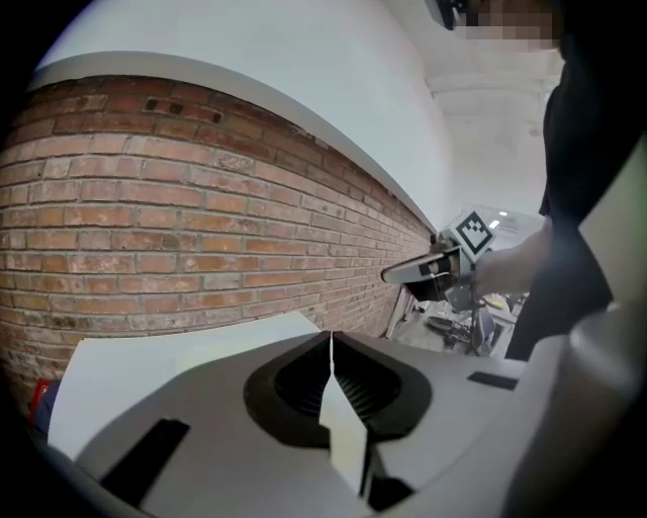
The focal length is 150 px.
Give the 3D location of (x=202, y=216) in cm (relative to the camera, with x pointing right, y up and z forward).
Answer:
(-33.3, 11.5, 33.8)

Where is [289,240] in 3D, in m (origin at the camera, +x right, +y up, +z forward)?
(-0.134, 0.067, 0.546)

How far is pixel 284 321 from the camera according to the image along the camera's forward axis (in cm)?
55.7

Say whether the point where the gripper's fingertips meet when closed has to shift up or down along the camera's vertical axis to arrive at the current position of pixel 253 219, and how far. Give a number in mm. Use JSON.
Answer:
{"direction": "up", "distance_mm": 176}

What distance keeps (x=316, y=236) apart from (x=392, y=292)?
1.20 metres

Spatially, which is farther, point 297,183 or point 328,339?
point 297,183

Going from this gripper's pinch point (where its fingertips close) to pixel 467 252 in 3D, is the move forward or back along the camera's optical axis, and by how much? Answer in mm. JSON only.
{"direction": "forward", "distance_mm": 70}

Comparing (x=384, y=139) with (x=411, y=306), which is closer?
(x=384, y=139)

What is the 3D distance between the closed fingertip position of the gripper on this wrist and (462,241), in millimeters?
223

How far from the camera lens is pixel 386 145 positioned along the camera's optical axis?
0.57 m

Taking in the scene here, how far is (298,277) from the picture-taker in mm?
616

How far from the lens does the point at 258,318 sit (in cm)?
52.9

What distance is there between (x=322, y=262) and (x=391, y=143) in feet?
2.18

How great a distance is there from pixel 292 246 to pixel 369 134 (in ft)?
1.73

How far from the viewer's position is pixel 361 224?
2.678 ft

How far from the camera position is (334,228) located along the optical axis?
26.96 inches

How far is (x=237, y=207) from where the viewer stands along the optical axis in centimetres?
39.8

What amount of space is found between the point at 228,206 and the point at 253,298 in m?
0.31

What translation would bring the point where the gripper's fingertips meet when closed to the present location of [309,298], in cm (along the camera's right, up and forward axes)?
(-8.4, -13.4, 58.2)

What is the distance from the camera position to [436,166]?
47.67 inches

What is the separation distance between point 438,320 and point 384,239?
2038mm

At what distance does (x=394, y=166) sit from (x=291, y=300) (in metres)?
0.80

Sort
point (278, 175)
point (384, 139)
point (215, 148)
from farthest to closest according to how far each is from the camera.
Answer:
1. point (384, 139)
2. point (278, 175)
3. point (215, 148)

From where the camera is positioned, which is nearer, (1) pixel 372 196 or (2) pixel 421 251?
(1) pixel 372 196

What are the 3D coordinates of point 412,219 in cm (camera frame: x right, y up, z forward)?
(85.6, 39.2, 137.0)

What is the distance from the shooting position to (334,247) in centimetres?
71.6

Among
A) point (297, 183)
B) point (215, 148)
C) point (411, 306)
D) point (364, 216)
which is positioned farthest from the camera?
point (411, 306)
